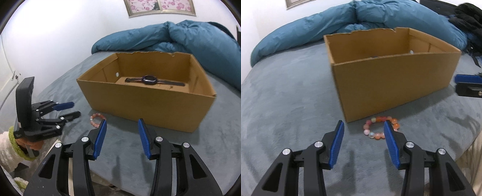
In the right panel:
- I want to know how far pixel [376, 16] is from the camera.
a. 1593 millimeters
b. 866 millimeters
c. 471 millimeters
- c.
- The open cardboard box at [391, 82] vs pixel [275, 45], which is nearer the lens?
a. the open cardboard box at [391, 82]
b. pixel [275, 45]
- a.
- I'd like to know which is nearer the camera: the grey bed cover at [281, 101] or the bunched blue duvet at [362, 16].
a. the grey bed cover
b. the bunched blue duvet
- a.
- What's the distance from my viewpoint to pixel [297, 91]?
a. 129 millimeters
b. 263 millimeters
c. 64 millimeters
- b.
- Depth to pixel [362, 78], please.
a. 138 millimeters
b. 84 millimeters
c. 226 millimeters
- a.
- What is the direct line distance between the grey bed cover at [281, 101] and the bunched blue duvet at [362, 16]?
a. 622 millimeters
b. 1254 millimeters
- a.
